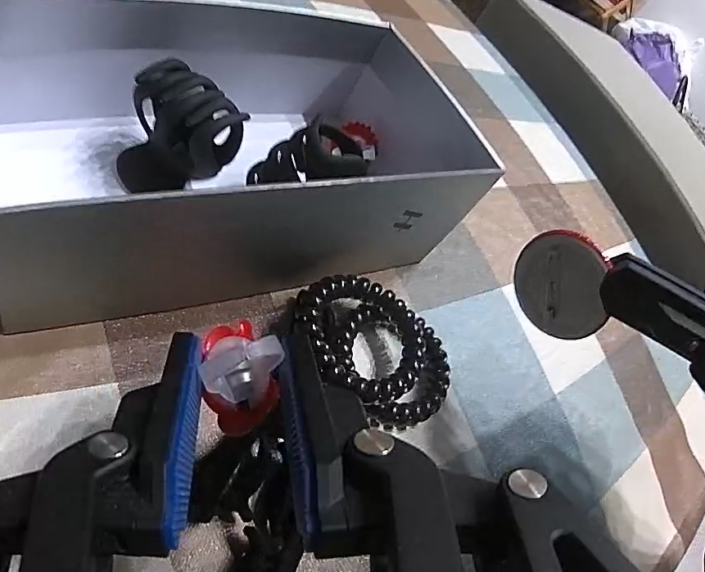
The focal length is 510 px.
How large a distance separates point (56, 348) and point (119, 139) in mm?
95

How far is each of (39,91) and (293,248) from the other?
0.117m

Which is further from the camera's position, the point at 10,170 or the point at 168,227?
the point at 10,170

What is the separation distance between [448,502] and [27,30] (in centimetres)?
18.4

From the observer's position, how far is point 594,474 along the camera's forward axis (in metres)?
0.223

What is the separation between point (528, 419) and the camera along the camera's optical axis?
0.720 ft

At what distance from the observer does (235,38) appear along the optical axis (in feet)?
0.605

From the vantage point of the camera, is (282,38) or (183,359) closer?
(183,359)

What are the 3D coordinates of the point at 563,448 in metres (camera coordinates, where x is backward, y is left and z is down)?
(-0.221, -0.105, 0.079)

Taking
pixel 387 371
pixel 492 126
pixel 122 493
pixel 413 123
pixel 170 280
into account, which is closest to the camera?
pixel 122 493

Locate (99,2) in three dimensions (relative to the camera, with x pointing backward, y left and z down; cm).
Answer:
(-13.8, 8.4, -9.8)

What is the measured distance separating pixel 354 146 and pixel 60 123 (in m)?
0.122

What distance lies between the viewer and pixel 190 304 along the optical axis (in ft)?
0.546

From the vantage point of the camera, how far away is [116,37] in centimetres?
15.5

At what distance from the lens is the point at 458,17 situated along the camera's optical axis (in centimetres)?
46.3

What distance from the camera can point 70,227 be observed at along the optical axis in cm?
10.1

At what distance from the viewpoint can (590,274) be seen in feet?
0.546

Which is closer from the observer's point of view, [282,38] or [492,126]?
[282,38]

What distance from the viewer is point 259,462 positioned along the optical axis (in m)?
0.146

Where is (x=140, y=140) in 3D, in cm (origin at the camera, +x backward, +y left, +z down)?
(-19.0, 8.7, -6.0)

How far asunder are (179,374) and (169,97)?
0.342ft

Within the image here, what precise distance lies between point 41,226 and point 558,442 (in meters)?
0.229

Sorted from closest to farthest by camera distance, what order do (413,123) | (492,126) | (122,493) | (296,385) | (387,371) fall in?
(122,493)
(296,385)
(387,371)
(413,123)
(492,126)
